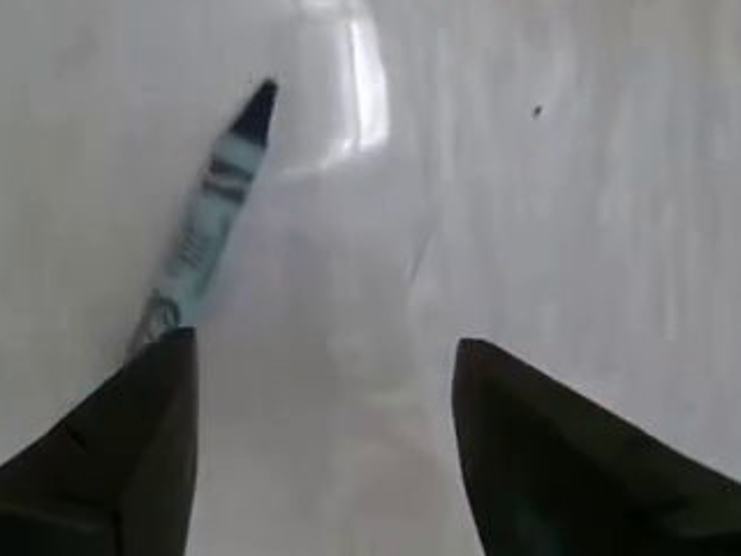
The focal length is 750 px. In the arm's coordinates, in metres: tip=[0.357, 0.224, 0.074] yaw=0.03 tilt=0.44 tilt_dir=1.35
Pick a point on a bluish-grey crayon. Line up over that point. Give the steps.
Bluish-grey crayon: pixel (202, 225)
Where the gripper would land: (293, 351)
Error right in the picture ≈ -0.018 m
Error up in the picture ≈ 0.024 m
Picture right, in the arm's axes = (cos(yaw), sin(yaw)) = (cos(0.03), sin(0.03)) = (1.000, 0.030)
Picture up, in the arm's axes = (-sin(yaw), cos(yaw)) = (-0.030, 1.000)
Move = error right * picture right + error up * picture up = -0.018 * (1.000, 0.030) + 0.024 * (-0.030, 1.000) = (-0.019, 0.023) m
Target = tip + move = (0.357, 0.224) + (-0.019, 0.023) = (0.338, 0.247) m
Distance to move = sqrt((-0.019)^2 + 0.023^2) = 0.030 m
Lined up to begin with (within 0.02 m)? 0.030 >= 0.02, so no
